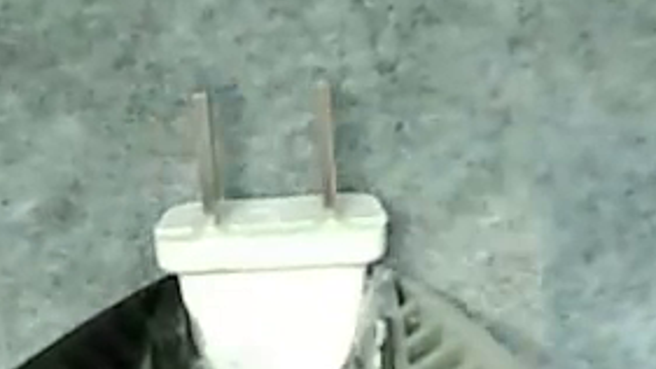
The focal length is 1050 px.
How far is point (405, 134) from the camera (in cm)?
10.9
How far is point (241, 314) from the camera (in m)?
0.11
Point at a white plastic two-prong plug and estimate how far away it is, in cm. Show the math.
Pixel: (271, 269)
Edge pixels: (181, 286), (359, 325)
Size in pixels = √((359 − 181)² + (325 − 286)²) = 182 px
True size ≈ 1.9 cm
Depth = focal length × true size ÷ size in pixels = 1050 × 1.9 ÷ 182 = 11.0 cm
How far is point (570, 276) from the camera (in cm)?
11.2
